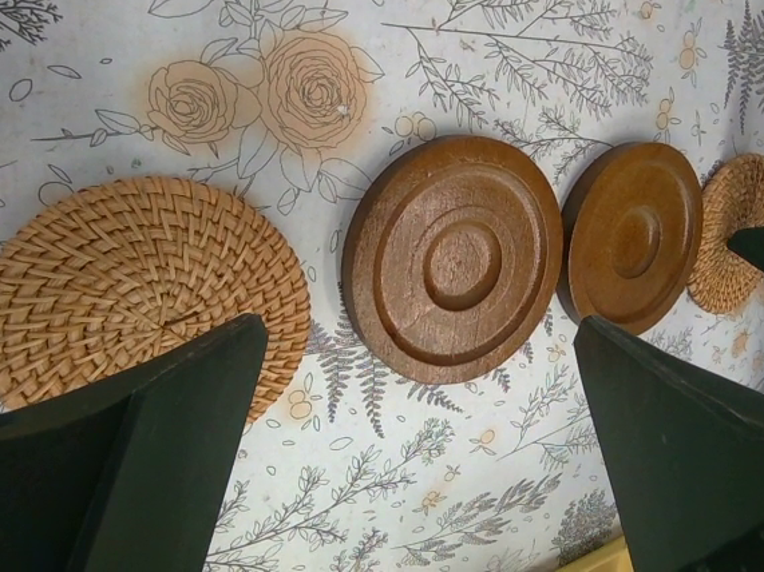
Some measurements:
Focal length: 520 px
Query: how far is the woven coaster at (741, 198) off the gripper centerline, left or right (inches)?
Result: 8.0 in to the right
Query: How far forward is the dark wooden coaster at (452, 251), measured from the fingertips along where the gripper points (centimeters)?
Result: 6.4 cm
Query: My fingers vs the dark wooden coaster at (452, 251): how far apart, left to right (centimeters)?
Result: 1.3 cm to the right
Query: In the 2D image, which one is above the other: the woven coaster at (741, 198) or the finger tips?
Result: the woven coaster at (741, 198)
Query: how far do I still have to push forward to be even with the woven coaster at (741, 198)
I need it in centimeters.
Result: 16.0 cm
